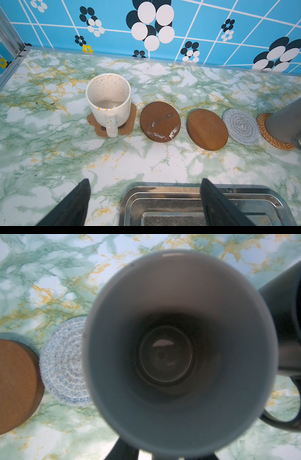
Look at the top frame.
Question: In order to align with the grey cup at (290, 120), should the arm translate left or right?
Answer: right

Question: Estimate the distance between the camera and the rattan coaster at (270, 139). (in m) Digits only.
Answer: 0.362

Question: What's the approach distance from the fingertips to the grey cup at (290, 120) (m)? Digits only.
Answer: 0.207

